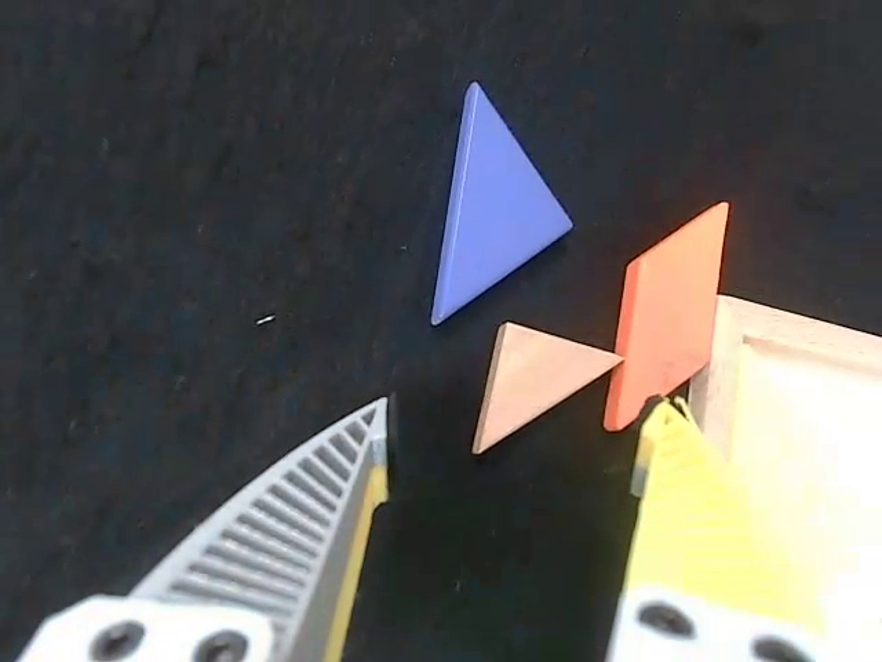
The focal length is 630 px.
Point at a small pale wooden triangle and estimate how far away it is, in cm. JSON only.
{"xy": [531, 379], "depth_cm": 16.7}
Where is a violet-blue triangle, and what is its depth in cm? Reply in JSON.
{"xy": [496, 207], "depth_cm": 16.5}
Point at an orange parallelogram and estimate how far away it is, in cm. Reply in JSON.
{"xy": [671, 311], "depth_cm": 17.9}
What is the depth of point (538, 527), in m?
0.164
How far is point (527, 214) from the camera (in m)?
0.167
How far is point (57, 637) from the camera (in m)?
0.069
